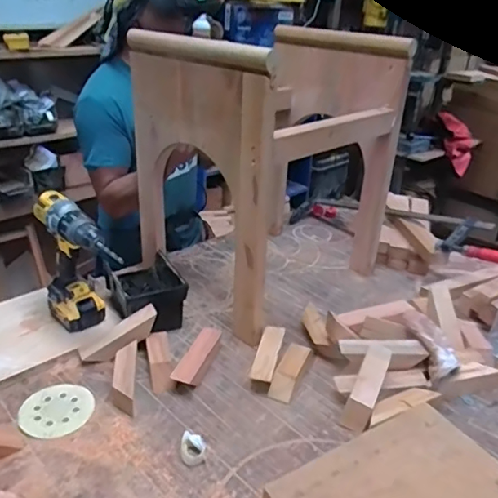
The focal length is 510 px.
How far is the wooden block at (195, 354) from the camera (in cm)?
98.1
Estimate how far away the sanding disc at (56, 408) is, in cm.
86.2
